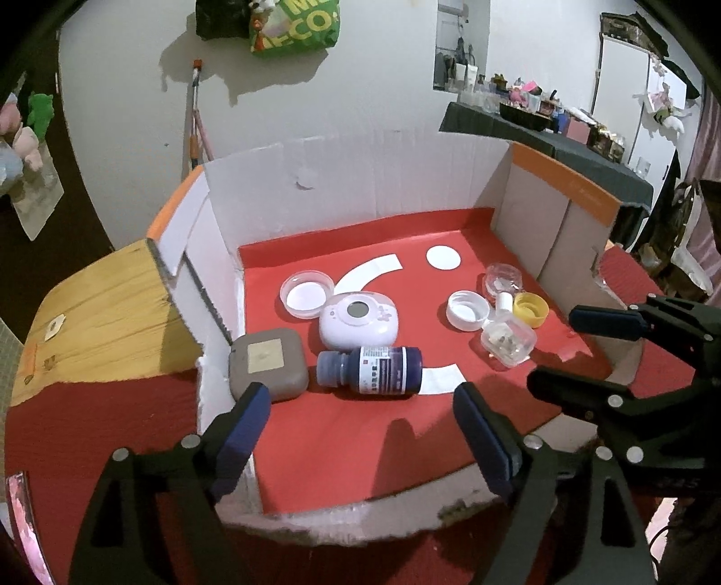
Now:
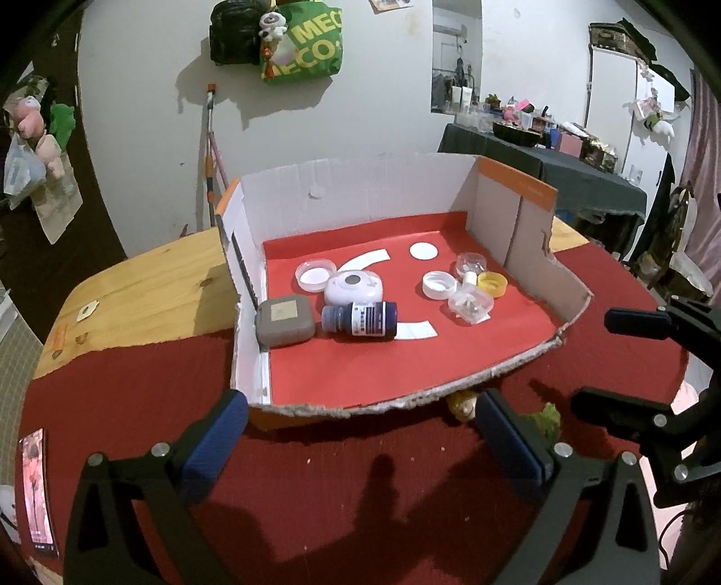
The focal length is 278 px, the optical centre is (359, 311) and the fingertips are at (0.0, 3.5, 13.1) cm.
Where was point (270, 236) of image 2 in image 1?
[248, 238]
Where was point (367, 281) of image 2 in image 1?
[378, 311]
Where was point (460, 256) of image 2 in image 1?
[490, 268]
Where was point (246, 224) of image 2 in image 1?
[214, 225]
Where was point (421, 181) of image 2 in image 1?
[441, 167]
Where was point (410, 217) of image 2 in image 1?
[426, 213]
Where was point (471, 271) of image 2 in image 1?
[505, 291]
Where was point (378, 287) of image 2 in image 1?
[392, 320]
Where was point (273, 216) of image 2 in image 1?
[251, 212]
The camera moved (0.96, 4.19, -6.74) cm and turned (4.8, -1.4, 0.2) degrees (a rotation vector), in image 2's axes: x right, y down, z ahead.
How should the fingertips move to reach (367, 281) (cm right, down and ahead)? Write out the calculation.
Same point in image 1: (378, 311)
Lens distortion: small
Without the rotation = (378, 311) rotated by (-4.8, 1.4, -0.2) degrees = (385, 334)
Disparity in y = 334 - 281 = 53 px
Pixels from centre = 334 - 311 = 23 px
Depth = (focal length * move down - pixels from centre * move ahead) / disparity = (278 * 4.19 - 23 * (-6.74)) / 53 = (1164.82 - (-155.02)) / 53 = 1319.84 / 53 = 24.9 cm
Right of the camera = (x - centre x) * depth / focal length = (367 - 359) * 24.9 / 278 = 0.7 cm
Down from the camera = (y - centre y) * depth / focal length = (281 - 311) * 24.9 / 278 = -2.7 cm
From the fingertips = (right, down, depth) - fingertips = (0.7, -2.7, 24.9) - (0.0, 3.5, 13.1) = (0.7, -6.2, 11.8) cm
Is that point where the fingertips would close? no
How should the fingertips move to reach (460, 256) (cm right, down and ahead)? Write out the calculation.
Same point in image 1: (490, 268)
Lens distortion: too large to triangulate
Depth ≈ 29.6 cm
Right of the camera ≈ 11.4 cm
Down from the camera ≈ -6.2 cm
From the fingertips = (right, down, depth) - fingertips = (11.4, -6.2, 29.6) - (0.0, 3.5, 13.1) = (11.4, -9.7, 16.5) cm
Is that point where the fingertips would close? no
